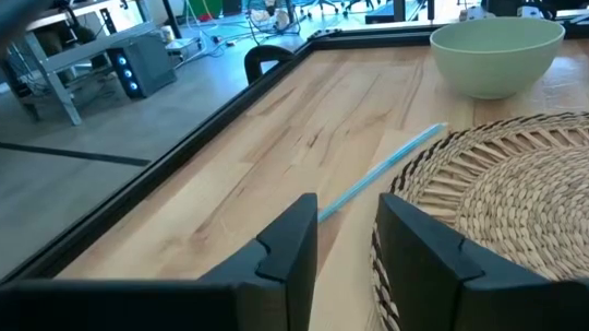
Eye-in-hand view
Operator: To bring the light blue straw into line with the stationary gripper, toward which side of the picture should it be moved?
Robot: Left.
Operator: Tell me the move, in the camera's own directions (left/right, up/down, forward/back), that brings the light blue straw at 440,126 to where the bowl at 495,52 is. [inches]
Robot: Right by 2.0 inches, up by 3.1 inches, back by 1.2 inches.
